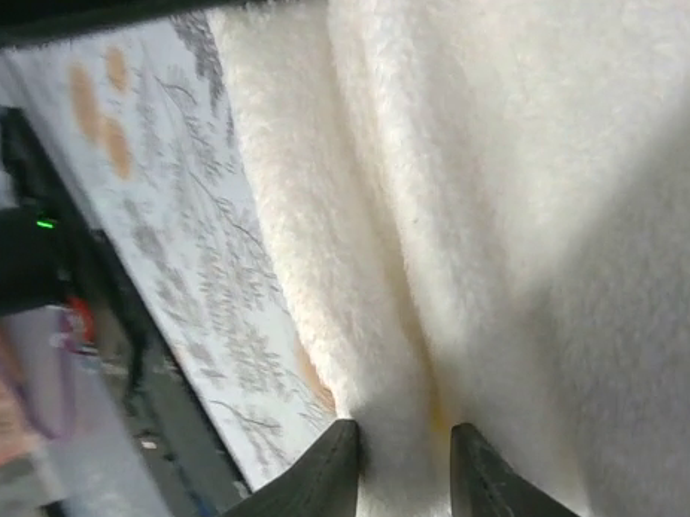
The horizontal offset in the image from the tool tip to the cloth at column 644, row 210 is 0.04 meters to the right.
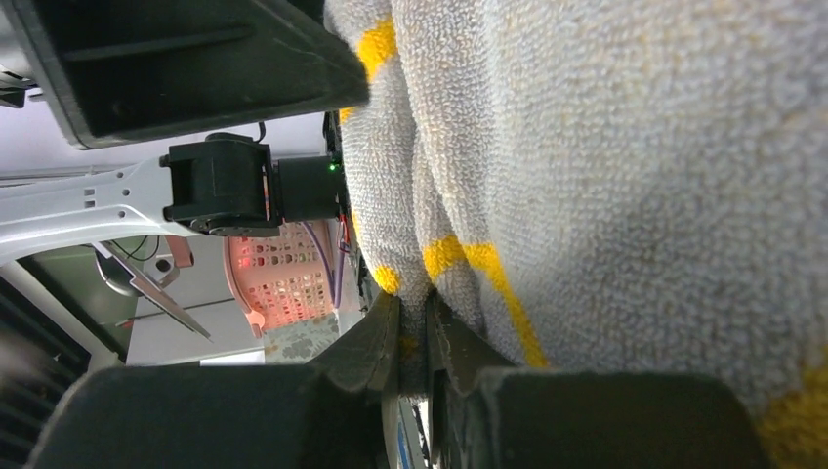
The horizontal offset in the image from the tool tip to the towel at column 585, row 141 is 0.03 meters to the right.
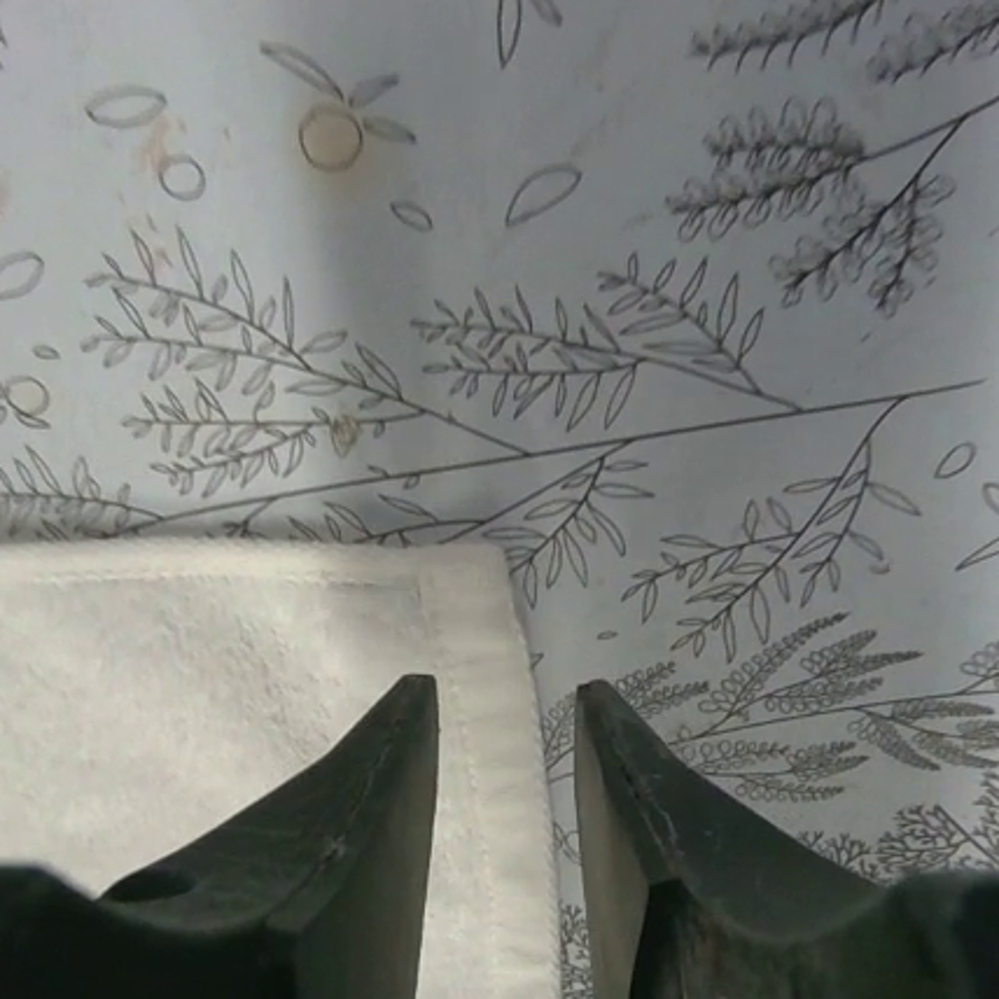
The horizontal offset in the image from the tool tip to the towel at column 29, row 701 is 0.09 meters to the left.
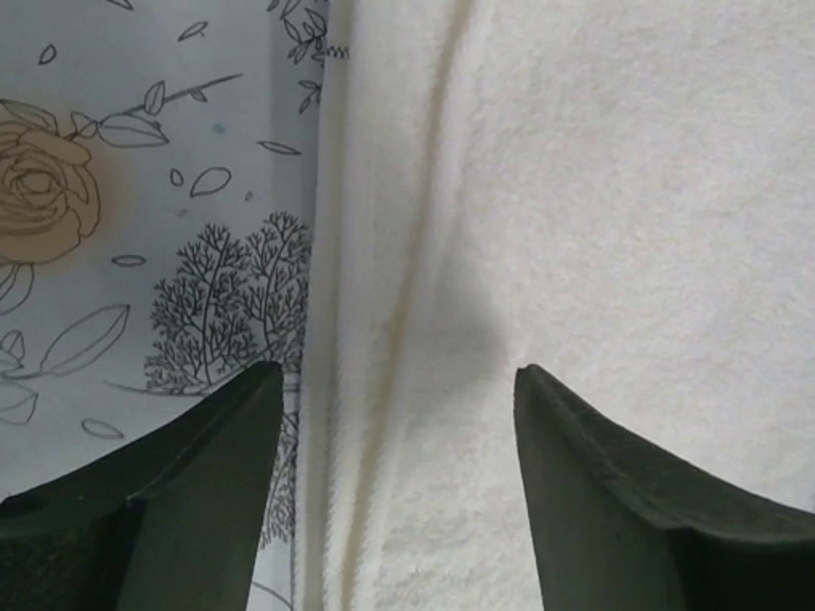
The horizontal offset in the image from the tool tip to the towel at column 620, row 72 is 0.05 meters to the right.
